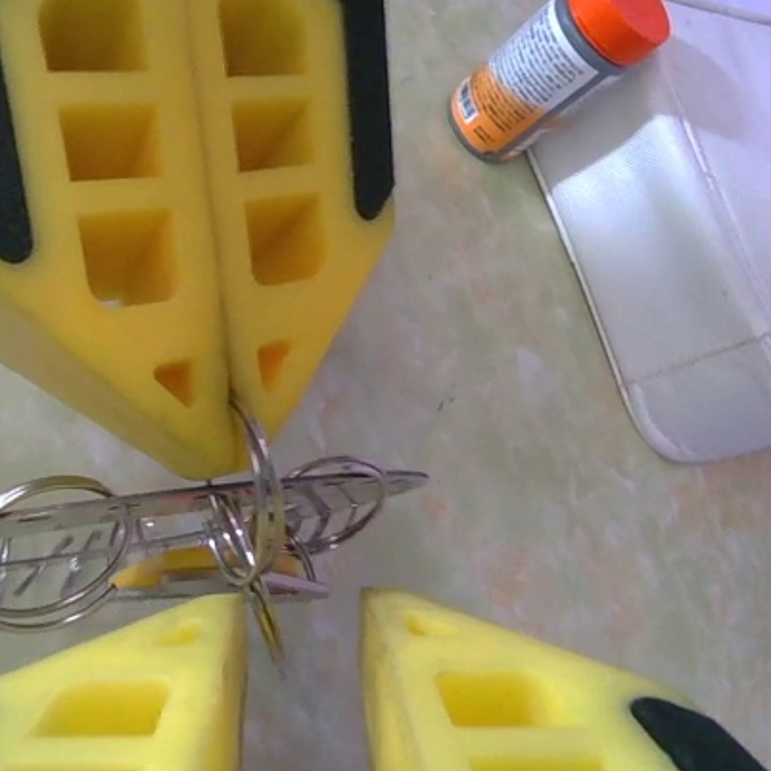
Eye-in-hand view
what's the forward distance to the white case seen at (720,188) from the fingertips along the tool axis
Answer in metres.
about 0.298 metres
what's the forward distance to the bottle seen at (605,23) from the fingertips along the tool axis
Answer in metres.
about 0.304 metres
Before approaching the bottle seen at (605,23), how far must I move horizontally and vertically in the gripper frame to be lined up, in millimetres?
right by 145 millimetres / up by 58 millimetres
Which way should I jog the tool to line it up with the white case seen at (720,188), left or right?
right
